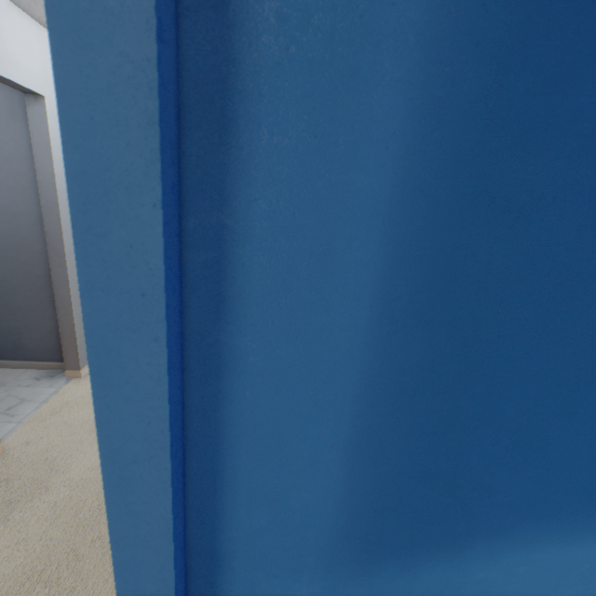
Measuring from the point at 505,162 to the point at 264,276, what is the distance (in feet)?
1.56

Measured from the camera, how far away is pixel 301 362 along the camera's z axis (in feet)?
2.01

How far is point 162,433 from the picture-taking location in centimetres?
52

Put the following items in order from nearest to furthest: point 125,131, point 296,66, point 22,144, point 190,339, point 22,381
point 125,131 < point 296,66 < point 190,339 < point 22,144 < point 22,381

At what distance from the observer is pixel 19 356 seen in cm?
256

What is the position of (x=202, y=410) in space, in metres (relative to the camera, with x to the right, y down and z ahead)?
(-0.20, 0.24, 0.62)

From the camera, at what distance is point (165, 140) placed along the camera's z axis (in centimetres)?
41

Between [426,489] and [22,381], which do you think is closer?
[426,489]

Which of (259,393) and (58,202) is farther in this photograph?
(58,202)

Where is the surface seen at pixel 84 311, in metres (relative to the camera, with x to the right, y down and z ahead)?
(-0.32, 0.02, 0.45)

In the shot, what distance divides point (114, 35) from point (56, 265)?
2497mm

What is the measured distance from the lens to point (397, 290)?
583mm

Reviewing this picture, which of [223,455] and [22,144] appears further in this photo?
[22,144]

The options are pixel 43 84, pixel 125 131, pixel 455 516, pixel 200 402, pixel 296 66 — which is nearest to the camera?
pixel 125 131

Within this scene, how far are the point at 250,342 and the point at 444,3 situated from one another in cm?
63

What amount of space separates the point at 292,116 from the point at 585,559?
148 cm

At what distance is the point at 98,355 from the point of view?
1.54 ft

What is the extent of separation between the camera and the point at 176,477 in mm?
592

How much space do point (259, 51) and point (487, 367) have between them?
740 millimetres

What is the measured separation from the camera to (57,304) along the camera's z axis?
92.3 inches

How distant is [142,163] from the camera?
393 mm

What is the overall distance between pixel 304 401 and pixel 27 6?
2616mm

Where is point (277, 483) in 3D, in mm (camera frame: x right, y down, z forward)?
(-50, 440, 705)
